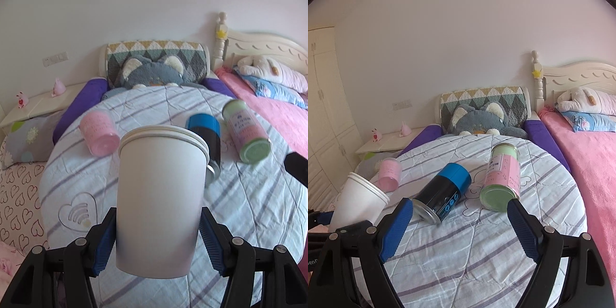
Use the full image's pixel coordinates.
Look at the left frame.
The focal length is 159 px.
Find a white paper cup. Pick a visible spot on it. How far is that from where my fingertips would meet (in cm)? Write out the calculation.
Where the fingertips would meet: pixel (157, 210), depth ≈ 13.1 cm
White paper cup: pixel (159, 201), depth ≈ 9.2 cm
Ahead = object depth - fingertip depth = 9.2 - 13.1 = -3.9 cm
Right of the fingertips ≈ 0.1 cm
Down from the fingertips ≈ -1.6 cm
Total distance = √(ahead² + right² + down²) = √((-3.9)² + 0.1² + (-1.6)²) = 4.2 cm
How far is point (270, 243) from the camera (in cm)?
16.7
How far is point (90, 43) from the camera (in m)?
0.826
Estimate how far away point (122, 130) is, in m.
0.311
